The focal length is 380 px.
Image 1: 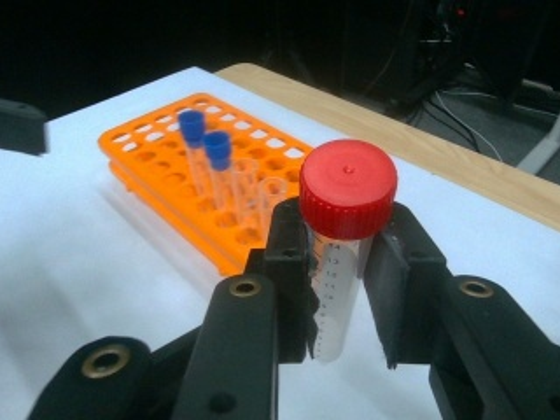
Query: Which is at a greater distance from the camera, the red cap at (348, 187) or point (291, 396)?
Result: point (291, 396)
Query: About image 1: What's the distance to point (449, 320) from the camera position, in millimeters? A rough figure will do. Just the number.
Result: 64
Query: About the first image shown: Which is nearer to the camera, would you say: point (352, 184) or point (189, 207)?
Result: point (352, 184)
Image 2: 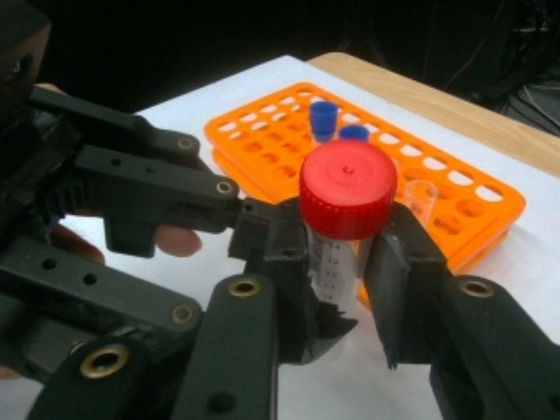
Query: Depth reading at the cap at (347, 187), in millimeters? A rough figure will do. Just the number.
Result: 67
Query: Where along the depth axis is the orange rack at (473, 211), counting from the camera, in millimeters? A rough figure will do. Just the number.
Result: 242
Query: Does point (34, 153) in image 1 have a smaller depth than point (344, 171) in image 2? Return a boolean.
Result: false
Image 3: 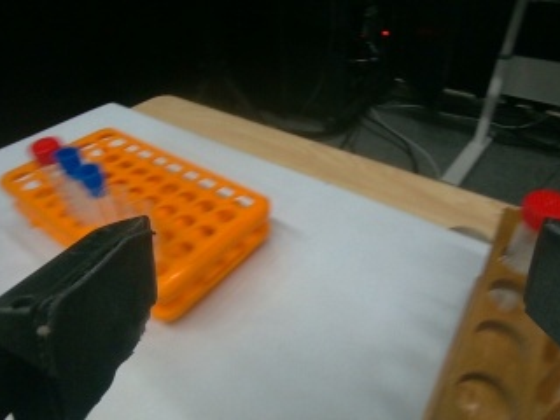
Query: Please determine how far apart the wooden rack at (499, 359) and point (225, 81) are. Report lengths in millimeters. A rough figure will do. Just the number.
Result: 1590
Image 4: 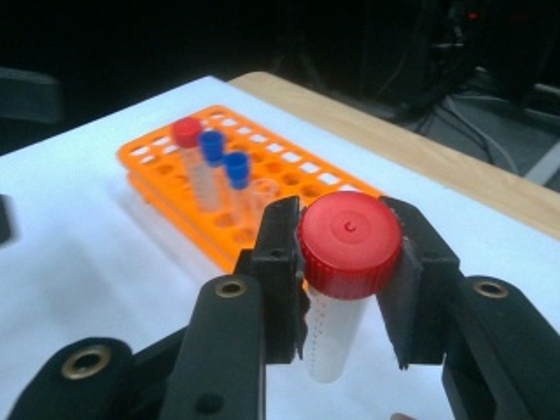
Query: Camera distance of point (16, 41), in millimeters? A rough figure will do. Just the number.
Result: 809
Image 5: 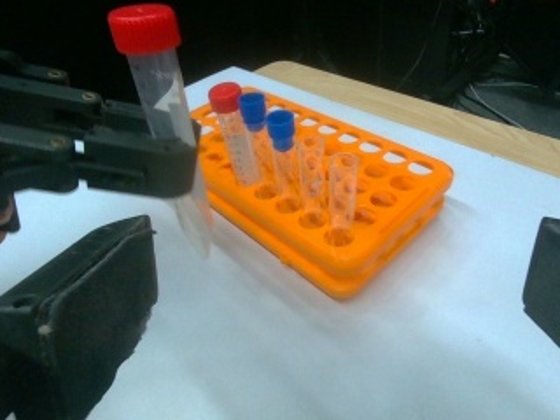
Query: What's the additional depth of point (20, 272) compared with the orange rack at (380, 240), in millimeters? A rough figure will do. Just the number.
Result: 85
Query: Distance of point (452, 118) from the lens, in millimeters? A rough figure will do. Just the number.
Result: 439
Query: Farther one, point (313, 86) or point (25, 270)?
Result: point (313, 86)
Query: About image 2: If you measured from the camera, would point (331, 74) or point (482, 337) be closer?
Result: point (482, 337)
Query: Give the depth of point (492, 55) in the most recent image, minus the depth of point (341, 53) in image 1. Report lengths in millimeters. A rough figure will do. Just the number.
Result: 286
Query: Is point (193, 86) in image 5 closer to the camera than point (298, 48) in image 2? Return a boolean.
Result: true
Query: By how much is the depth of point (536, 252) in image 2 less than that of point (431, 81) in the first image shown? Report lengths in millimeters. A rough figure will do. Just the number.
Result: 1432
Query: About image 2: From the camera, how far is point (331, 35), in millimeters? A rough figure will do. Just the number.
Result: 1478
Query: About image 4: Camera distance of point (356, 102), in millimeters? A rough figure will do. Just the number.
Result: 1618
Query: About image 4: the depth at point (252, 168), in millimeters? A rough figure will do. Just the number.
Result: 330
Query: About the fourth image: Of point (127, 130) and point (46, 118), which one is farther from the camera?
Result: point (127, 130)
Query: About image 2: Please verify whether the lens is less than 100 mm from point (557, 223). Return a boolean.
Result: false
